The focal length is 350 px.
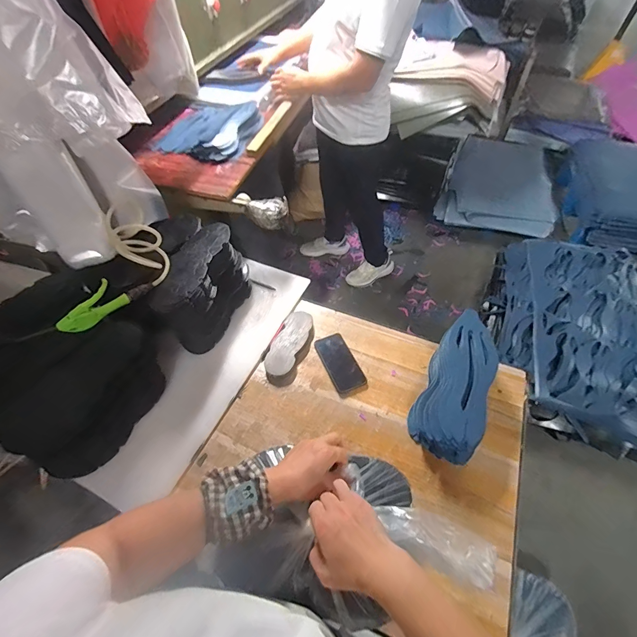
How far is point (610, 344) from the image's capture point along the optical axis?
1415 mm

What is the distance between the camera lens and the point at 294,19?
2053 millimetres

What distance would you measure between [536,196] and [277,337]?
2286 mm

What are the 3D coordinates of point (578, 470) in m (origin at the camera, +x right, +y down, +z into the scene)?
(1.143, 0.667, 1.543)

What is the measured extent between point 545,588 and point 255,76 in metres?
1.99

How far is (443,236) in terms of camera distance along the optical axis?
230.5 cm

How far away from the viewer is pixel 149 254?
0.79 metres

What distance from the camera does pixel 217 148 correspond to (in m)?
1.08

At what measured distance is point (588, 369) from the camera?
1332mm

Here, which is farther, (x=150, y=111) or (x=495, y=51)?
(x=495, y=51)

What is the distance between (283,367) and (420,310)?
123.9 cm

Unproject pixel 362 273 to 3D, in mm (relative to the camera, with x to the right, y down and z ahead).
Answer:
(255, -258, 2021)

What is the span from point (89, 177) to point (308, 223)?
5.207 ft

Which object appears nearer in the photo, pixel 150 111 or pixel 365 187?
pixel 150 111

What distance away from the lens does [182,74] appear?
2.799ft

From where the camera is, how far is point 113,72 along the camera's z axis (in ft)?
1.95

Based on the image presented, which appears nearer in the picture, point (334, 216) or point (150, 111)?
point (150, 111)

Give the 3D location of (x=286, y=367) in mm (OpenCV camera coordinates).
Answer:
(-79, 121, 860)

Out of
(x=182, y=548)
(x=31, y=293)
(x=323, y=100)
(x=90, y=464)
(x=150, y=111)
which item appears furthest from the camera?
(x=323, y=100)

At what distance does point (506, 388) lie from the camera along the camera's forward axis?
2.719 ft

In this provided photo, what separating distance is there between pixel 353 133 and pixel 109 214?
1.00 m

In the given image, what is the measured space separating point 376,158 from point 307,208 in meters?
0.49

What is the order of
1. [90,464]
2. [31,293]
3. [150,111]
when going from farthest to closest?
[150,111], [31,293], [90,464]
